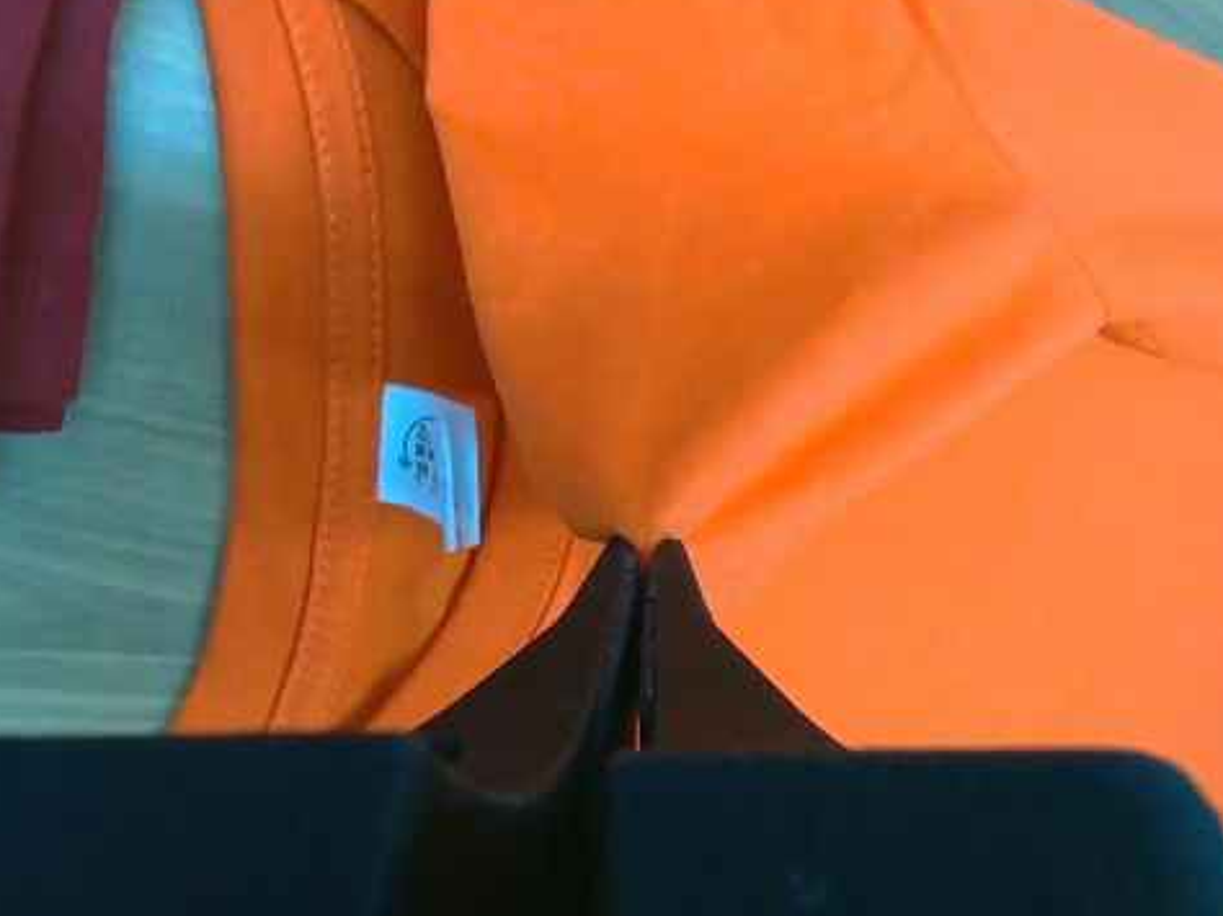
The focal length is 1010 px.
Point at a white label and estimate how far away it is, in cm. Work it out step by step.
Location: (432, 434)
Edges: (377, 468), (478, 468)
Size in the image = 478 - 377 = 101 px
Actual size ≈ 2.1 cm
Distance = focal length * actual size / size in the image = 1010 * 2.1 / 101 = 21.0 cm
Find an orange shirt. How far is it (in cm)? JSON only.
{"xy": [592, 86], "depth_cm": 19.7}
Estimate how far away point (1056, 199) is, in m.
0.260
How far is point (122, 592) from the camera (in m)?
0.193
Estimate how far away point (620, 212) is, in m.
0.197
